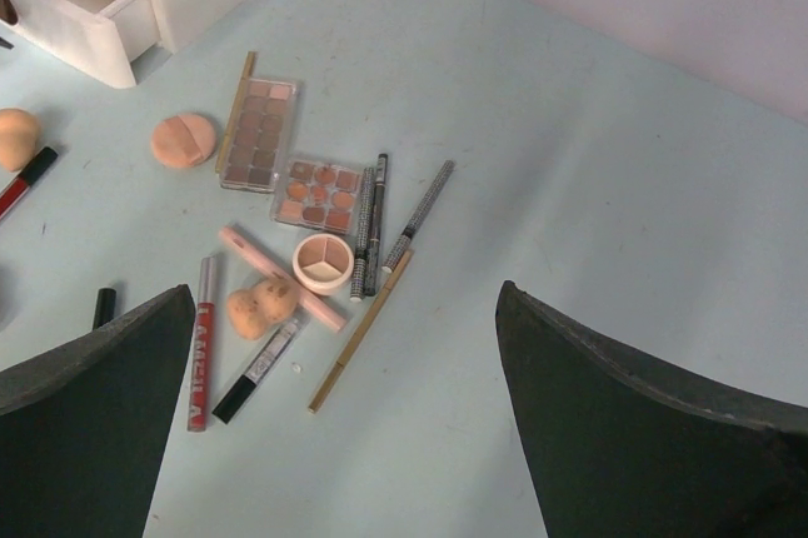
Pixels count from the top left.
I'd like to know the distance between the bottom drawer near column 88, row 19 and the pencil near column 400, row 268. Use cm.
Roughly 34.6 cm in a straight line.
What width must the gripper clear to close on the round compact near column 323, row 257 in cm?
Somewhere near 4.8 cm.
